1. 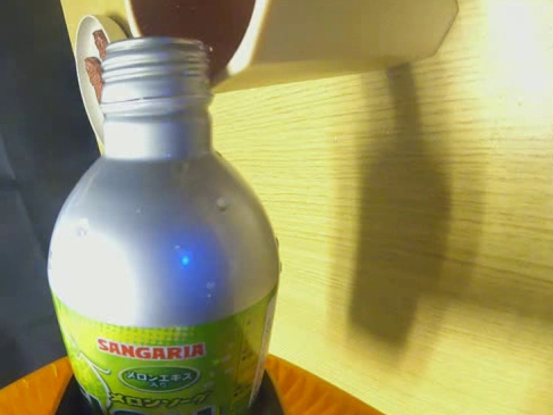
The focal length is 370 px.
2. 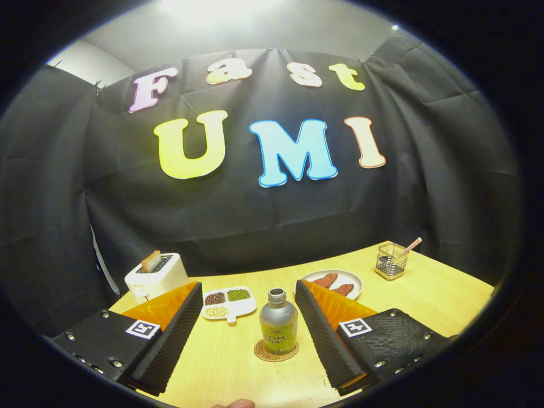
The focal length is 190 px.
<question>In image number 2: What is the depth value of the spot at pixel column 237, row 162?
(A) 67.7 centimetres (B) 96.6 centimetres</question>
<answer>A</answer>
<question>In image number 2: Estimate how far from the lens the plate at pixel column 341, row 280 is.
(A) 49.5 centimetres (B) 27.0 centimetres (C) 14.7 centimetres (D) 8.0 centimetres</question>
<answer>A</answer>
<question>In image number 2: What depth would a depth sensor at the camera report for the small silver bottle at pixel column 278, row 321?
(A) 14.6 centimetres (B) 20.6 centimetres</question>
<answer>B</answer>
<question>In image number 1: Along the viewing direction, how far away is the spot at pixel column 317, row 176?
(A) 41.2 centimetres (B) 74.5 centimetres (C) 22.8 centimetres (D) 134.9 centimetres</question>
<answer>C</answer>
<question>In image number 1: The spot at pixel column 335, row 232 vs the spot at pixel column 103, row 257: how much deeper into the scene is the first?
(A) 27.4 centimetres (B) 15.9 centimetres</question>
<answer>B</answer>
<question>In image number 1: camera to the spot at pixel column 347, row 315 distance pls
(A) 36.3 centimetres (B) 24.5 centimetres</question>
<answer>B</answer>
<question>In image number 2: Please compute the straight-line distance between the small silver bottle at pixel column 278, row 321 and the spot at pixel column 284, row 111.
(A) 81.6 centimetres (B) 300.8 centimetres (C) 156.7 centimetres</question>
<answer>A</answer>
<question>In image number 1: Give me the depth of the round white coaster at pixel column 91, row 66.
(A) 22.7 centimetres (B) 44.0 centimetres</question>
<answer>B</answer>
